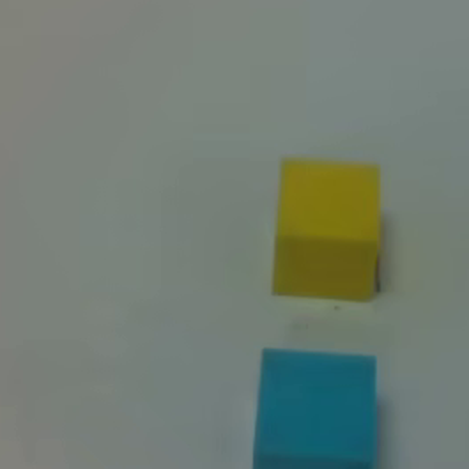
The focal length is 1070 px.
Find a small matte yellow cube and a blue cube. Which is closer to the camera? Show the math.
Small matte yellow cube: pixel (328, 245), depth ≈ 40.6 cm
Blue cube: pixel (315, 423), depth ≈ 35.5 cm
Comparison: 35.5 < 40.6
Answer: blue cube
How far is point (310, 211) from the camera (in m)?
0.41
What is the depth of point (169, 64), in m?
0.51
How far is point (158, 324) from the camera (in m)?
0.42
